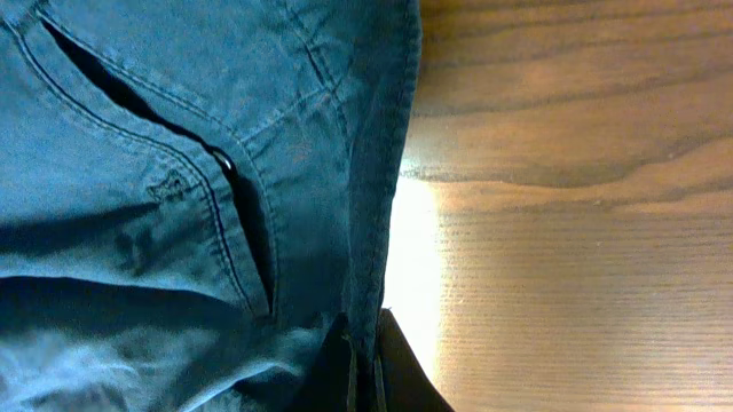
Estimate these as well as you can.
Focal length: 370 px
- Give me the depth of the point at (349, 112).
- approximately 14.5 cm
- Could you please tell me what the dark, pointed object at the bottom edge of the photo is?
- It appears to be the fingers of the gripper.
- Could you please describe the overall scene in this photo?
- A piece of blue fabric with stitched seams and a slit-like opening lies across the left side of a brown wood-grain surface. Dark gripper fingers reach in from the bottom edge, right at the fabric's border. A bright patch of light reflects off the surface beside them.
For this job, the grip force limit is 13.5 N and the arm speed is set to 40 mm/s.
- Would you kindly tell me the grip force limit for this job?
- 13.5 N
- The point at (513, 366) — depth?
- approximately 22.7 cm
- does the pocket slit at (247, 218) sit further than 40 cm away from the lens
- no
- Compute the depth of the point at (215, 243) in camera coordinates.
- approximately 17.9 cm
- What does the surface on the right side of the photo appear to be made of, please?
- It appears to be made of wood, or something with a wood-grain finish.
